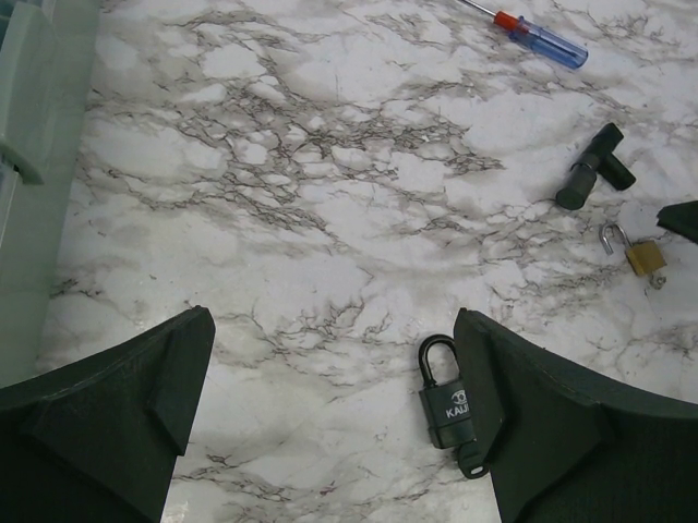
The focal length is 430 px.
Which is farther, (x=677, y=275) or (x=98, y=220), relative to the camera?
(x=677, y=275)

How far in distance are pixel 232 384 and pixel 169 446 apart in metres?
0.228

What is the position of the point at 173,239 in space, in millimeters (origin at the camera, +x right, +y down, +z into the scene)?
(-148, -23, 352)

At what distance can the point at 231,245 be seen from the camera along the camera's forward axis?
362 mm

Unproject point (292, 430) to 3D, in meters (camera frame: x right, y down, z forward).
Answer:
(-0.047, 0.129, 0.336)

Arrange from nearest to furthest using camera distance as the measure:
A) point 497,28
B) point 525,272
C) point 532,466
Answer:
point 532,466 → point 525,272 → point 497,28

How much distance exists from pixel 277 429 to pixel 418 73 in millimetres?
378

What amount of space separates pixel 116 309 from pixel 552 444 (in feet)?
1.089

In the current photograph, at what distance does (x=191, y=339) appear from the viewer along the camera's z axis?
130mm

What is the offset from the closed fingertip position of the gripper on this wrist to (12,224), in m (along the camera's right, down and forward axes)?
(-0.182, -0.042, 0.086)

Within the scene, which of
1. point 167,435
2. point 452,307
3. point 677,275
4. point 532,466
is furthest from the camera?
point 677,275

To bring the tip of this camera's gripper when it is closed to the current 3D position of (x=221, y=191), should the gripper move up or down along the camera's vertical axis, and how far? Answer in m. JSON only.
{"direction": "up", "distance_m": 0.085}

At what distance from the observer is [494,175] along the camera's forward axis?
44.2cm

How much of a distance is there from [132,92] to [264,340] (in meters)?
0.250

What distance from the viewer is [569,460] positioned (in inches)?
2.94

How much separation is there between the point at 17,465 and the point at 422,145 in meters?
0.416

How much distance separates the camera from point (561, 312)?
419 millimetres

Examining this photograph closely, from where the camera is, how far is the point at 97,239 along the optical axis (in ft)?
1.110

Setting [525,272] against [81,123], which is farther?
[525,272]

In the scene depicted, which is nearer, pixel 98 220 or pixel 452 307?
pixel 98 220

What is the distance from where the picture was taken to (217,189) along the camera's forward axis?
0.372 metres

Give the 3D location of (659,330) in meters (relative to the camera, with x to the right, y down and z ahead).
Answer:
(0.320, 0.067, 0.441)

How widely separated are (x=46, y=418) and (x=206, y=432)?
0.913 ft

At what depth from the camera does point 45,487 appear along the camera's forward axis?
0.229ft

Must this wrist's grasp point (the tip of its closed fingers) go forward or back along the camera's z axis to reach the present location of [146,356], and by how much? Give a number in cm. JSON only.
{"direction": "back", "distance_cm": 4.6}

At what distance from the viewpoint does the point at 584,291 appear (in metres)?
0.431

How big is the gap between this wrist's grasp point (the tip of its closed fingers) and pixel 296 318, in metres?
0.215
